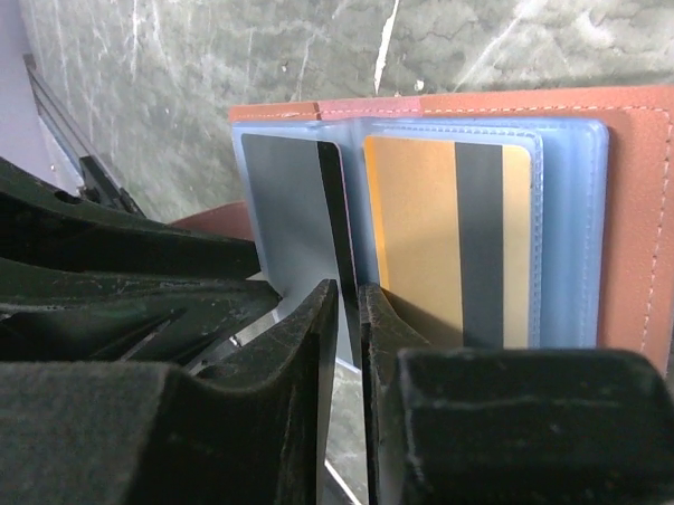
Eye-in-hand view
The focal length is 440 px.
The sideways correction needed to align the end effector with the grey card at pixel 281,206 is three centimetres left.
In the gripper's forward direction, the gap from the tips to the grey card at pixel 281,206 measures three centimetres.
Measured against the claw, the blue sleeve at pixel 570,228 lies right.
